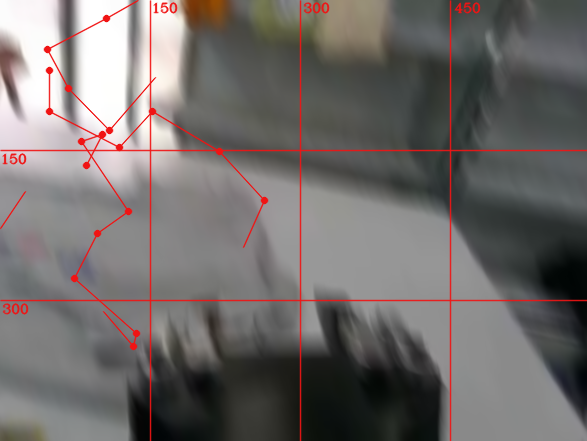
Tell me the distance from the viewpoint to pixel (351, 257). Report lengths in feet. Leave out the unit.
1.7

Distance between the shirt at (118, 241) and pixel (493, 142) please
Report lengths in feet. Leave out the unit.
4.8

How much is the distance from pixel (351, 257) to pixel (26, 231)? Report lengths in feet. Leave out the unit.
1.3

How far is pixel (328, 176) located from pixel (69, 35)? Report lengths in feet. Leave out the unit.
4.5

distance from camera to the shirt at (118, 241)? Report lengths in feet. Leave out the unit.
1.4

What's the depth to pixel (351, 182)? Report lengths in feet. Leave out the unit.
5.4

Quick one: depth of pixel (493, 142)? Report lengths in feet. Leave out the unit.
4.9

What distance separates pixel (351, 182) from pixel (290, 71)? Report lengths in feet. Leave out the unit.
1.6

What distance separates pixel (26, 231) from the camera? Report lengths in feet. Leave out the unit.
1.3

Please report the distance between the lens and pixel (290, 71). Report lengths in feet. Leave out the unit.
5.0

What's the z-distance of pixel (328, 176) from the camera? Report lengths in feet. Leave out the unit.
5.4

